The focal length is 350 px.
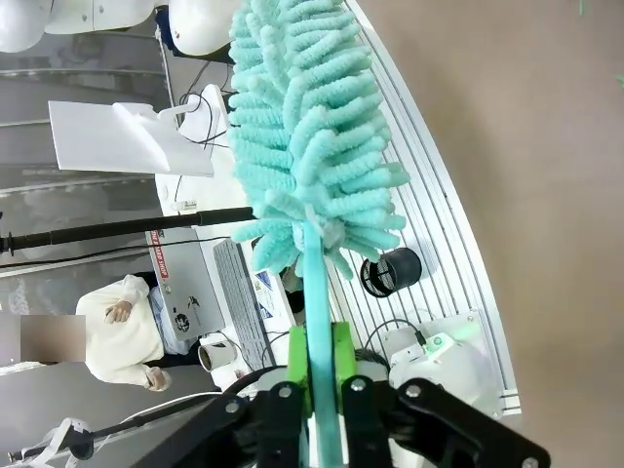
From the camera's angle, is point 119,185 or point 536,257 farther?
point 119,185

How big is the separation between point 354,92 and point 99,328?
1.576 m

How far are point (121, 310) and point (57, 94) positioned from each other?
7.740 ft

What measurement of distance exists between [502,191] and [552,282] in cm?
13.7

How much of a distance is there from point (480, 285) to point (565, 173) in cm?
28.5

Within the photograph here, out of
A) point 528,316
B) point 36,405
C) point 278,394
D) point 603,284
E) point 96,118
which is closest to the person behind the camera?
point 278,394

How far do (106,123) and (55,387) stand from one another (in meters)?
1.679

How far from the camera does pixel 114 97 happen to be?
8.922 ft

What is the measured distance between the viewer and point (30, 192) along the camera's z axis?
1977 mm

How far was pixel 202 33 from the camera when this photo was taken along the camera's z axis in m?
0.499

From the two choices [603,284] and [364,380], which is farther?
[603,284]

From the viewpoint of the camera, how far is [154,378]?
142.6cm

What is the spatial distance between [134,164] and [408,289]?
2.047ft

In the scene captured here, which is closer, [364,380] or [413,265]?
[364,380]

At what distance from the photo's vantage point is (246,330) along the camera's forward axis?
949 millimetres

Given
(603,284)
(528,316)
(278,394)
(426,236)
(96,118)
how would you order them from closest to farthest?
(278,394), (603,284), (528,316), (426,236), (96,118)

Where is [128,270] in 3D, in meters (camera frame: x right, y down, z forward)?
(-1.339, 0.216, 2.305)

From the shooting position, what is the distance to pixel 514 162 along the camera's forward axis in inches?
15.62

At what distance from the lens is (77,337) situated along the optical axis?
1.168 m

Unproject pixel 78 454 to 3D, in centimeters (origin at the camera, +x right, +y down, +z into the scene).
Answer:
(-73.8, 67.4, 78.0)

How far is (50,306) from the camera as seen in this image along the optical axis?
6.100 ft

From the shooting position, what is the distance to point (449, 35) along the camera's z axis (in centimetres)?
42.3

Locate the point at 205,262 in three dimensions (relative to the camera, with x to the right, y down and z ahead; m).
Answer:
(-0.335, 0.068, 1.059)
